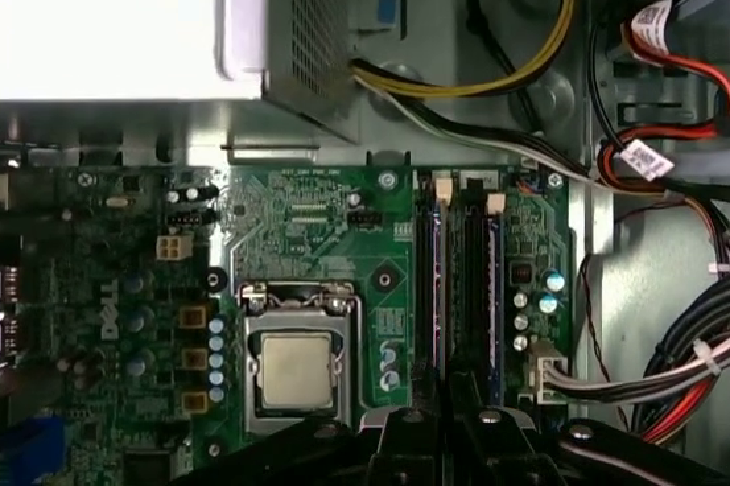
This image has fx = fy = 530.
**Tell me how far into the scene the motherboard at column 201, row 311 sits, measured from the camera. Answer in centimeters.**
About 22.0 centimeters.

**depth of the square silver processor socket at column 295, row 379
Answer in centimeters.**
About 22.2 centimeters.

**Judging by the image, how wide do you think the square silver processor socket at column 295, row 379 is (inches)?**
About 1.2 inches.

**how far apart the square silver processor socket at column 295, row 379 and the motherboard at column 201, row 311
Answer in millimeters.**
About 49 millimeters.

